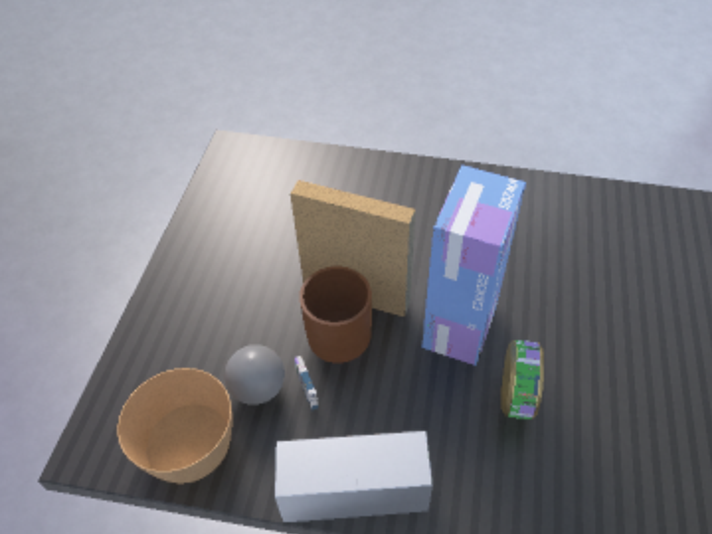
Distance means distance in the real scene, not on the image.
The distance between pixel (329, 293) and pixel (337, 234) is 9.4 centimetres.
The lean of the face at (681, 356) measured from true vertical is 90 deg.
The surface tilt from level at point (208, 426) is 0 deg.
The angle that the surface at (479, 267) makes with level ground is 90 deg.
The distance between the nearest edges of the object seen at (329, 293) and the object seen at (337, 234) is 1.0 centimetres.
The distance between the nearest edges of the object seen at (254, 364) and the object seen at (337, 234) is 11.6 centimetres.
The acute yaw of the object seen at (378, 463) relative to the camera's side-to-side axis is 3 deg.
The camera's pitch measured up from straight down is 38 deg.
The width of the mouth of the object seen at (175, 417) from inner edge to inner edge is 11.2 centimetres.
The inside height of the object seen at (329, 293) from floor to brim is 8.4 centimetres.
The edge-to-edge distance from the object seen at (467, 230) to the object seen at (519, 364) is 2.9 centimetres.
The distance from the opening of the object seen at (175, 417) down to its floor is 6.2 centimetres.
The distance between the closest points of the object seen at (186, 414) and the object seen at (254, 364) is 0.9 centimetres.
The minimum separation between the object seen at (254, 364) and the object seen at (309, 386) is 1.4 centimetres.
